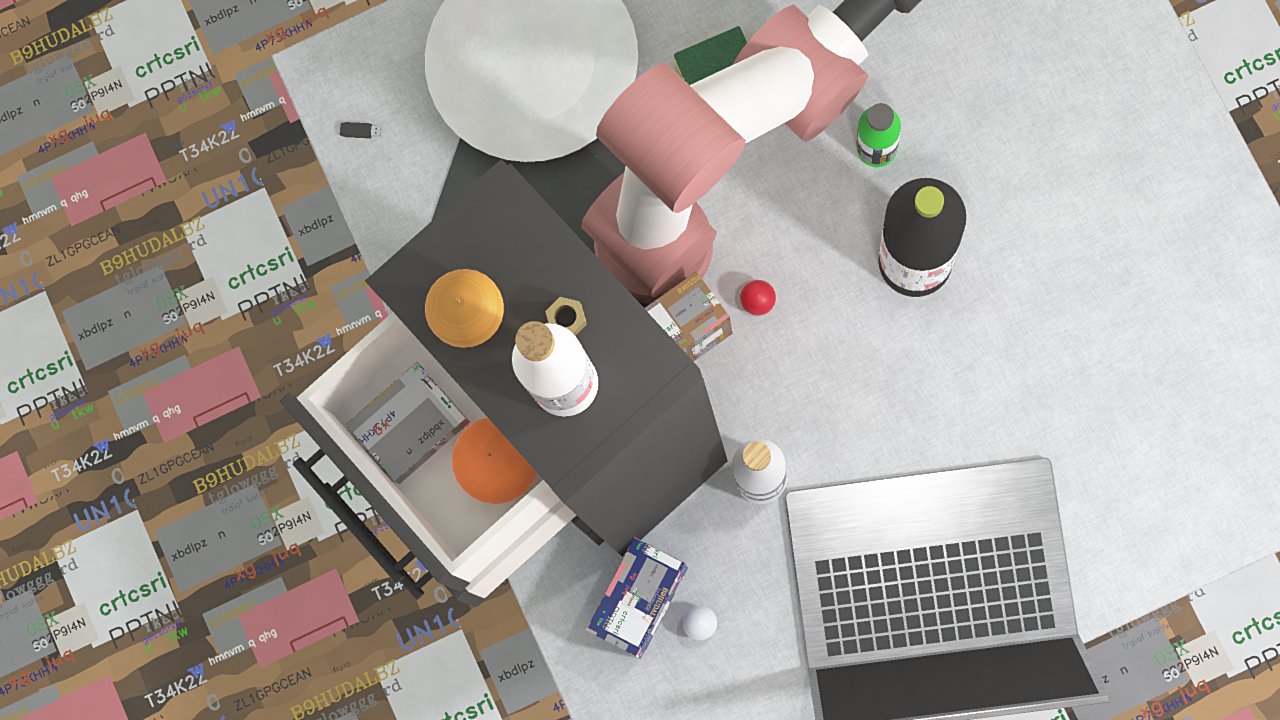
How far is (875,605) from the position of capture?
101.45 inches

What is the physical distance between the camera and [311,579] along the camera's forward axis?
3297mm

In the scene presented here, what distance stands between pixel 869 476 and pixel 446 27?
751mm

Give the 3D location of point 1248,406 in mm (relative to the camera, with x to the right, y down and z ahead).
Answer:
(710, 54, 2595)

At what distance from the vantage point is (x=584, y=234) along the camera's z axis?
8.808ft

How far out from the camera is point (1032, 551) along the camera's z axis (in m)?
2.574

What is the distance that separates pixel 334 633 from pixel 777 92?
1.249 m

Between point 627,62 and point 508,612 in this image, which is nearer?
point 627,62

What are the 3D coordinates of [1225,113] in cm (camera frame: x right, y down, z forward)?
(69.8, -29.4, 265.3)

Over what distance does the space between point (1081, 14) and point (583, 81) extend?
1.993 ft

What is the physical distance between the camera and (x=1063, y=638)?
2.547 metres

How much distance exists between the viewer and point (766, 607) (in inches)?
102.31

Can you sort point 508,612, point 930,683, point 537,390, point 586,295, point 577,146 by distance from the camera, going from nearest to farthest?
point 537,390 → point 586,295 → point 930,683 → point 577,146 → point 508,612

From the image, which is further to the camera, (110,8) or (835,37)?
(110,8)

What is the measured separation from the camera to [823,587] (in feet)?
8.480

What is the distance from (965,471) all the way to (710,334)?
1.115 feet

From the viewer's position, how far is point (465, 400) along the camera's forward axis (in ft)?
7.109
